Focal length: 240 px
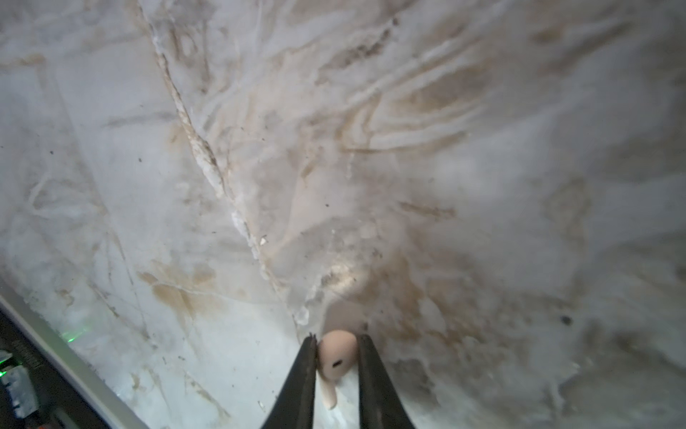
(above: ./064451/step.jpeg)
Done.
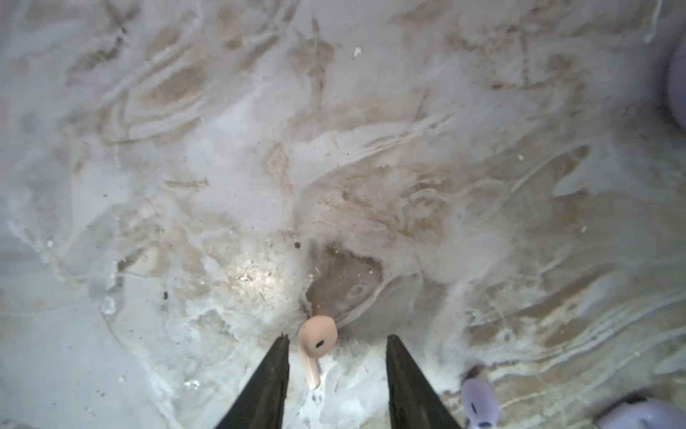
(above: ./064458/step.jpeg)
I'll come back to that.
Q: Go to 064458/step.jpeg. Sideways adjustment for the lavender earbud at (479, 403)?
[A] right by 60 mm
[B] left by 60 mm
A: A
